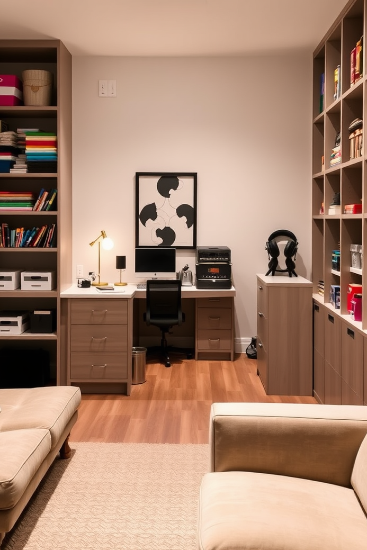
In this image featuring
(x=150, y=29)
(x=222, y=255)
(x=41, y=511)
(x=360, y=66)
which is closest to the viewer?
(x=41, y=511)

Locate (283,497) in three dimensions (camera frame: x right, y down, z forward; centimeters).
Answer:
(33, 75, 189)

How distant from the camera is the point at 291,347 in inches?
175

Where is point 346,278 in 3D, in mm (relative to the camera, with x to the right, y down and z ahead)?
(1109, 23, 3756)

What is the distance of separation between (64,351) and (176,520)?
2209 mm

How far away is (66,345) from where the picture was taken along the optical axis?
14.8 ft

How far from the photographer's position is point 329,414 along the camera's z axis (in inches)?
85.0

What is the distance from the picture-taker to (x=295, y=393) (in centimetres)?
449

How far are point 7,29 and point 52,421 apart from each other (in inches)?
121

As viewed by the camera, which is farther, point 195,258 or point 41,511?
point 195,258

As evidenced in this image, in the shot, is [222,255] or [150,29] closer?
[150,29]

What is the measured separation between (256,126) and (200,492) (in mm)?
3908

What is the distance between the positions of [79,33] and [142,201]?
1.62 meters

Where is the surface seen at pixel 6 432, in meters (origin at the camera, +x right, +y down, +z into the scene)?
(-0.86, 0.76, 2.67)

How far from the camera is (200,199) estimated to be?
17.3 feet

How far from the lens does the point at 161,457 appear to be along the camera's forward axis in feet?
10.9

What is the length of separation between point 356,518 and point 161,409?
2425 millimetres

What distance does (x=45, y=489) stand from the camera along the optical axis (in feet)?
9.46

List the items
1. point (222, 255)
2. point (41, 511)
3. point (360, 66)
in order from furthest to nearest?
point (222, 255) > point (360, 66) > point (41, 511)

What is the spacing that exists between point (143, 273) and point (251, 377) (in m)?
1.36

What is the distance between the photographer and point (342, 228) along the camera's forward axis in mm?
3769

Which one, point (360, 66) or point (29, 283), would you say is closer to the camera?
point (360, 66)

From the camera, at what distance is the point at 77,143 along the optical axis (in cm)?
515
